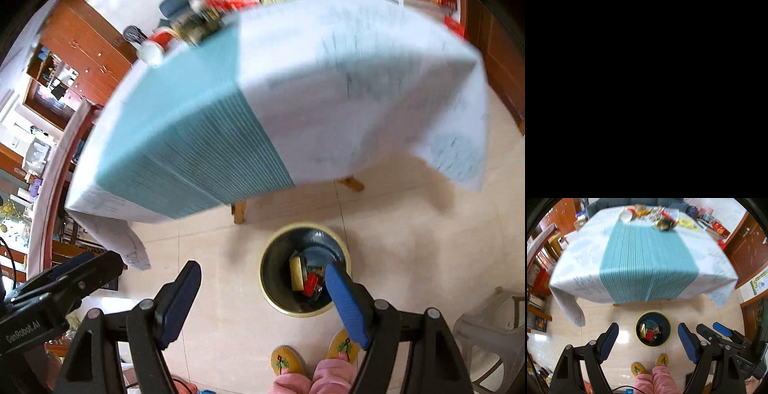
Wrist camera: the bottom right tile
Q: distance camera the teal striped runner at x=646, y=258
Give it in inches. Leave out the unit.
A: 7
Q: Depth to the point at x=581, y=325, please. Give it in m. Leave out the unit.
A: 0.33
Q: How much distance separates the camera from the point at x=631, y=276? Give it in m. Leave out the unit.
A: 0.19
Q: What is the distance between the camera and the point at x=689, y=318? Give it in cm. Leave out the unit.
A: 83
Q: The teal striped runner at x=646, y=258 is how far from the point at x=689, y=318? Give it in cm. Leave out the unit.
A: 81
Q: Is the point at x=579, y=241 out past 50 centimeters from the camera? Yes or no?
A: no
